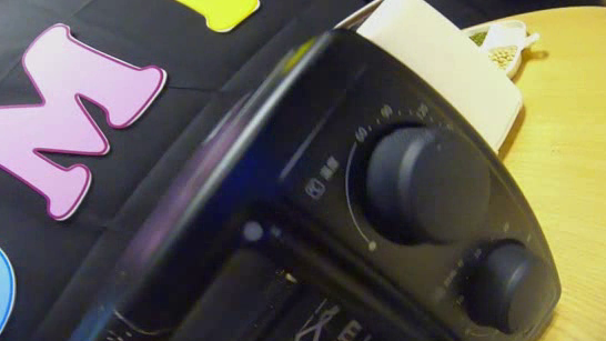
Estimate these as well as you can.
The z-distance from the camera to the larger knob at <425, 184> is 10 cm.
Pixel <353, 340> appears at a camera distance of 21 cm.
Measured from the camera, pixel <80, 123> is 58 cm away.
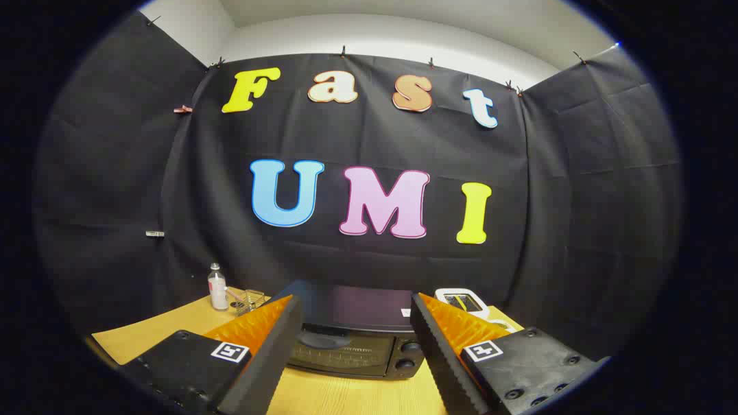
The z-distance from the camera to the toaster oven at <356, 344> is 33 cm.
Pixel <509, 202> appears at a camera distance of 96 cm.
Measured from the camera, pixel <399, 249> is 89 cm away.
